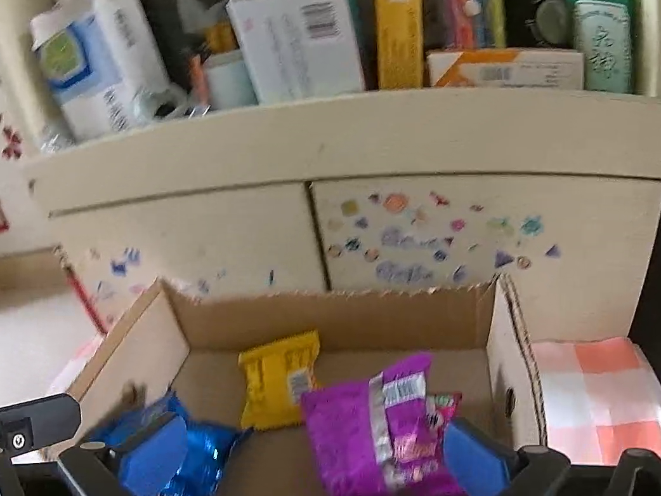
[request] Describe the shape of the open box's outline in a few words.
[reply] Roughly rectangular
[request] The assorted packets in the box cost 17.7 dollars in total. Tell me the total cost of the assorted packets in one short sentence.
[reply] The assorted packets cost 17.7 dollars in total.
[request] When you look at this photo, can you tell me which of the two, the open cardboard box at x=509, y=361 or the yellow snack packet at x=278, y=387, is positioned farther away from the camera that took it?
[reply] yellow snack packet
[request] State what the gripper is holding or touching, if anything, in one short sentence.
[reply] The gripper does not appear to be holding anything, as its jaws are wide open.
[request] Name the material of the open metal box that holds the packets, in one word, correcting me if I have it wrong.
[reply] Cardboard
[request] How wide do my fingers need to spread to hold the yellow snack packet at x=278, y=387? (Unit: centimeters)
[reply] 5.5
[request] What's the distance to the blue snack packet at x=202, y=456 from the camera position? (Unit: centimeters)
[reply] 28.5
